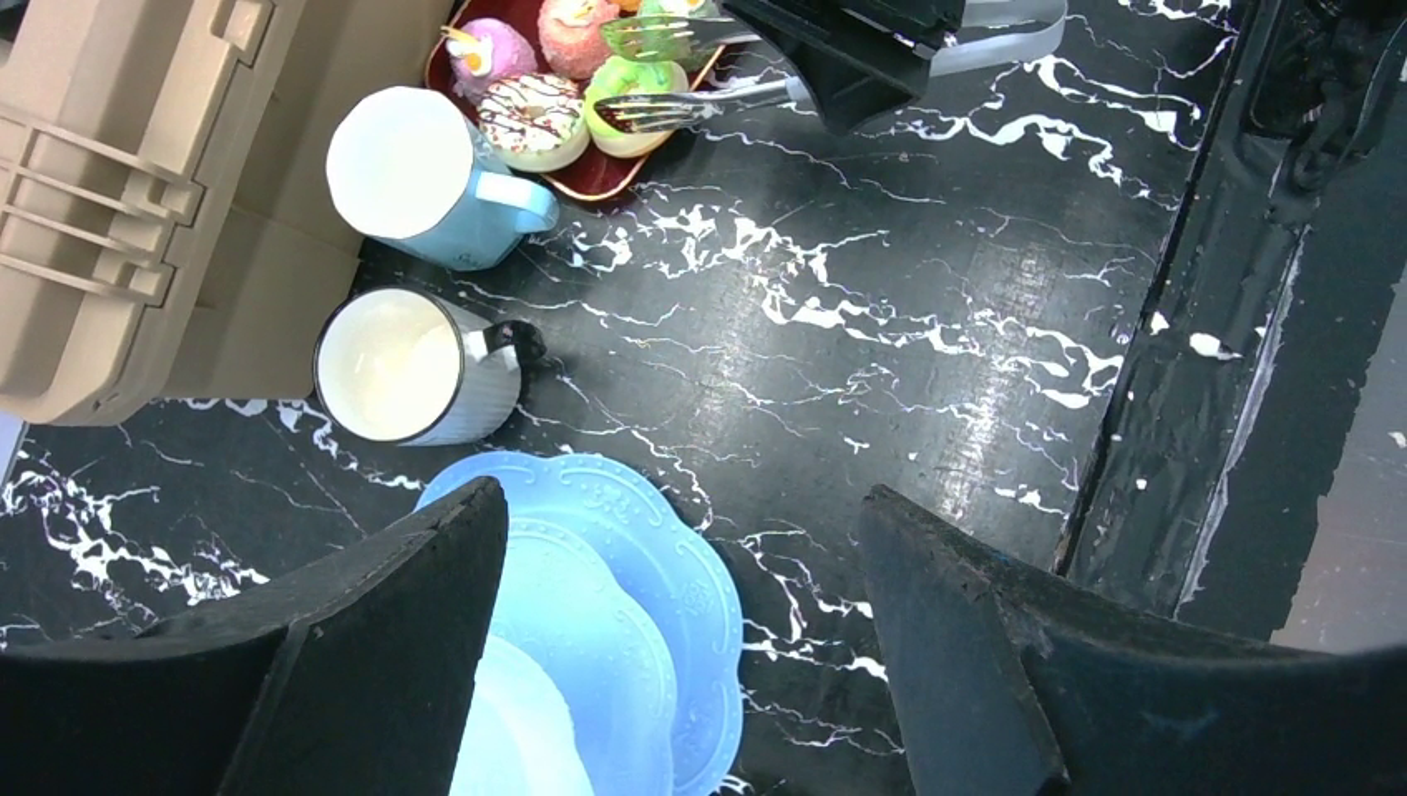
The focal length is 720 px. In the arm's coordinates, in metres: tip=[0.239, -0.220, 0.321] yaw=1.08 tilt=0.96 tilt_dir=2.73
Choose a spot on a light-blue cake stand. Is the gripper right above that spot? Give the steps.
Light-blue cake stand: pixel (631, 611)
Where the gripper would land: (742, 469)
Gap right in the image ≈ -0.047 m
Gap up in the image ≈ -0.066 m
Image right, in the arm's axes = (cos(yaw), sin(yaw)) = (cos(1.08), sin(1.08)) = (0.471, 0.882)
Image up, in the arm's axes = (-sin(yaw), cos(yaw)) = (-0.882, 0.471)
Move = gap right * image right + gap up * image up = -0.047 * (0.471, 0.882) + (-0.066) * (-0.882, 0.471) = (0.036, -0.073) m
Goal = tip + move = (0.239, -0.220) + (0.036, -0.073) = (0.275, -0.293) m
Length of the move = sqrt(0.036^2 + (-0.073)^2) = 0.081 m
Lined up (within 0.02 m)? 0.081 >= 0.02, so no
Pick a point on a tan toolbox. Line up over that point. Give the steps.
Tan toolbox: pixel (116, 183)
Where the gripper would land: (742, 469)
Gap right in the image ≈ -0.258 m
Gap up in the image ≈ 0.123 m
Image right, in the arm's axes = (cos(yaw), sin(yaw)) = (cos(1.08), sin(1.08)) = (0.471, 0.882)
Image up, in the arm's axes = (-sin(yaw), cos(yaw)) = (-0.882, 0.471)
Move = gap right * image right + gap up * image up = -0.258 * (0.471, 0.882) + 0.123 * (-0.882, 0.471) = (-0.230, -0.170) m
Goal = tip + move = (0.239, -0.220) + (-0.230, -0.170) = (0.009, -0.390) m
Length of the move = sqrt((-0.230)^2 + (-0.170)^2) = 0.286 m
Already lined up (within 0.02 m)? 0.286 >= 0.02, so no
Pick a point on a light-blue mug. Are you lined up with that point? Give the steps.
Light-blue mug: pixel (418, 176)
Where the gripper would land: (742, 469)
Gap right in the image ≈ -0.165 m
Gap up in the image ≈ 0.153 m
Image right, in the arm's axes = (cos(yaw), sin(yaw)) = (cos(1.08), sin(1.08)) = (0.471, 0.882)
Image up, in the arm's axes = (-sin(yaw), cos(yaw)) = (-0.882, 0.471)
Move = gap right * image right + gap up * image up = -0.165 * (0.471, 0.882) + 0.153 * (-0.882, 0.471) = (-0.213, -0.073) m
Goal = tip + move = (0.239, -0.220) + (-0.213, -0.073) = (0.026, -0.293) m
Length of the move = sqrt((-0.213)^2 + (-0.073)^2) = 0.225 m
Lined up (within 0.02 m)? 0.225 >= 0.02, so no
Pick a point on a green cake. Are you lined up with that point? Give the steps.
Green cake: pixel (637, 80)
Where the gripper would land: (742, 469)
Gap right in the image ≈ -0.060 m
Gap up in the image ≈ 0.232 m
Image right, in the arm's axes = (cos(yaw), sin(yaw)) = (cos(1.08), sin(1.08)) = (0.471, 0.882)
Image up, in the arm's axes = (-sin(yaw), cos(yaw)) = (-0.882, 0.471)
Move = gap right * image right + gap up * image up = -0.060 * (0.471, 0.882) + 0.232 * (-0.882, 0.471) = (-0.233, 0.056) m
Goal = tip + move = (0.239, -0.220) + (-0.233, 0.056) = (0.006, -0.164) m
Length of the move = sqrt((-0.233)^2 + 0.056^2) = 0.240 m
Lined up (within 0.02 m)? 0.240 >= 0.02, so no
